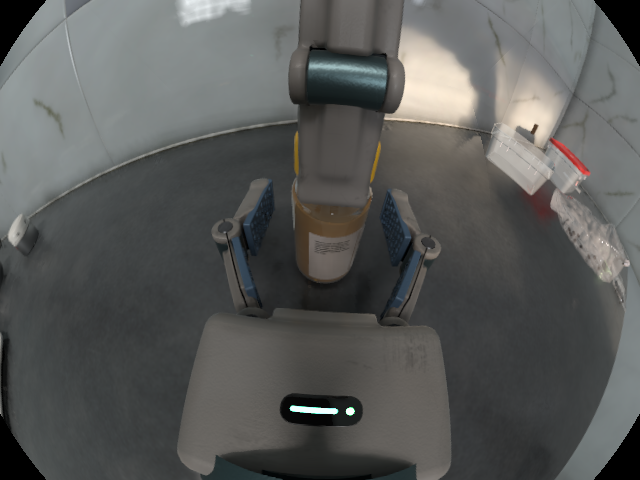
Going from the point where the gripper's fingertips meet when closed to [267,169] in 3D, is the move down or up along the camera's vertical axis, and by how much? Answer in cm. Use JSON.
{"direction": "up", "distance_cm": 6.0}

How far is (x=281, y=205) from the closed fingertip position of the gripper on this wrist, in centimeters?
8.2

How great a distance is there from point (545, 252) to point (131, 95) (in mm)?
629

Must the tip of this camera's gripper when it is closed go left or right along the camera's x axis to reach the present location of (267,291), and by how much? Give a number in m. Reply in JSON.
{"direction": "left", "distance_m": 0.043}

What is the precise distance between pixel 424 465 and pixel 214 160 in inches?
12.60

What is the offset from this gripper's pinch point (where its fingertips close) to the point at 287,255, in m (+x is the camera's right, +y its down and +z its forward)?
(-0.031, 0.033, 0.037)

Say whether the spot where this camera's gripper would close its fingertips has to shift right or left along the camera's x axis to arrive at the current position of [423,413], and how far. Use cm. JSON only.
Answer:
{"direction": "right", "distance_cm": 2.0}

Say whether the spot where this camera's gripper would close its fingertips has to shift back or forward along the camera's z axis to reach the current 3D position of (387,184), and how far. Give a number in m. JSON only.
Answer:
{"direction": "forward", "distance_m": 0.098}

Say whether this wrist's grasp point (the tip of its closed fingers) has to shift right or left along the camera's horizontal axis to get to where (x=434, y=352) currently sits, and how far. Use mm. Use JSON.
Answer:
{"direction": "right", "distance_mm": 27}

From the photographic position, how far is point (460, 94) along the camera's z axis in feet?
1.059

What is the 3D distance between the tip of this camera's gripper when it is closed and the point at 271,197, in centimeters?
3.7

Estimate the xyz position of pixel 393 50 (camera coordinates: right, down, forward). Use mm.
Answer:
(17, -45, 36)

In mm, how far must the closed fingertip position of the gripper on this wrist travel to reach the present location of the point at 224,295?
99

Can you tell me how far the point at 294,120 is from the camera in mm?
319

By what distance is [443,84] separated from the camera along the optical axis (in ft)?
0.994

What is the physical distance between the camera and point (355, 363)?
0.158 feet

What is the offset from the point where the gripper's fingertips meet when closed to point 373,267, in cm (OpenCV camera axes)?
(3.7, 4.3, 3.4)

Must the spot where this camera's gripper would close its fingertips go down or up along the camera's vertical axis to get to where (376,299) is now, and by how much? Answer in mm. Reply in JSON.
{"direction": "down", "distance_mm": 64}

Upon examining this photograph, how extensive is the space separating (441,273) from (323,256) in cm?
11.1

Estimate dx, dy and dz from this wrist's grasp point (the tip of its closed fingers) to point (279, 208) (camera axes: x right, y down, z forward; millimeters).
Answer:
(-43, -8, 68)
